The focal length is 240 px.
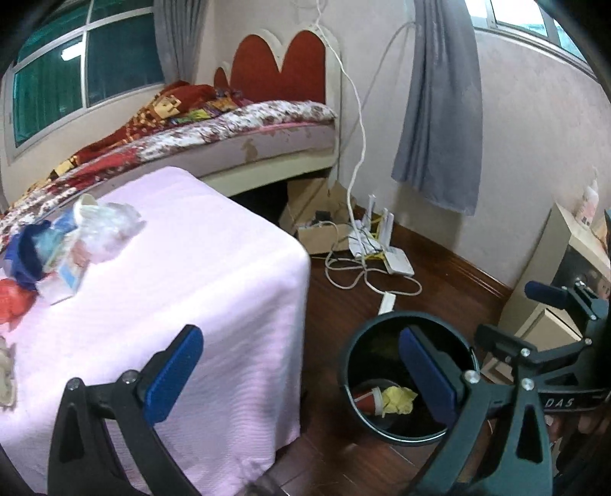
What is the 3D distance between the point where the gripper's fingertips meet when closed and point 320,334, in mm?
542

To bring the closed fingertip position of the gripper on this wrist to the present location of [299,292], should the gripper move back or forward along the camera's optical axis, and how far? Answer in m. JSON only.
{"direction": "forward", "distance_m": 0.074}

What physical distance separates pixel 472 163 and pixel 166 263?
70.5 centimetres

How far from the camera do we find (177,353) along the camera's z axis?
0.083m

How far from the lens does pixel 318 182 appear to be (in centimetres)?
103.9

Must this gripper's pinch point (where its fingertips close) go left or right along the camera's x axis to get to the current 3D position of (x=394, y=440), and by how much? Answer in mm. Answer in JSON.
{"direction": "right", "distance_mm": 121}

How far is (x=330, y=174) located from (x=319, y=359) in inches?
32.79

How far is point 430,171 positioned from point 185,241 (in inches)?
26.03

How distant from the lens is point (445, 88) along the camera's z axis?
41.2 cm

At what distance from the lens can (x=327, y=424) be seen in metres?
0.434

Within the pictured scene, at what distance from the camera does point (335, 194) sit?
41.96 inches

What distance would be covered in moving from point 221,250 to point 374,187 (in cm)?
92.1

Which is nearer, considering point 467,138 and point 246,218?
point 246,218

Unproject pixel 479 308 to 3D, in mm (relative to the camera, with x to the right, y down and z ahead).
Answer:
(661, 179, 656)

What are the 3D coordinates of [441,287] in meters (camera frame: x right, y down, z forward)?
(0.530, 0.105, 0.753)

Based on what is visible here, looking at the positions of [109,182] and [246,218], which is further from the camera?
[109,182]

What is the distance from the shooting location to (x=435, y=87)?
43.2 cm

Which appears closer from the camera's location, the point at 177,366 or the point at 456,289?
the point at 177,366

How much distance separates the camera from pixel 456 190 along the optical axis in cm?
52.6

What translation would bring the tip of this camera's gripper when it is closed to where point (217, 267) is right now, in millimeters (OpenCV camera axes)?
(-68, -28, 57)

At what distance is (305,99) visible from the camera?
0.941 m

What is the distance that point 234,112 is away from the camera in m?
0.690

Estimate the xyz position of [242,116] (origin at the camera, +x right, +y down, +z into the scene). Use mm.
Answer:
(-195, -497, 683)

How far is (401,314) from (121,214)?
1.498ft

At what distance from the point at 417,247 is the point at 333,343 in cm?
57.1

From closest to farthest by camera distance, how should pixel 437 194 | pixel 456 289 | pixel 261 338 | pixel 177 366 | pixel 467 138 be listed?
pixel 177 366
pixel 261 338
pixel 467 138
pixel 437 194
pixel 456 289

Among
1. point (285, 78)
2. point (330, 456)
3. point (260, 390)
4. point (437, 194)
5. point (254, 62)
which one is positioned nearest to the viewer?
point (260, 390)
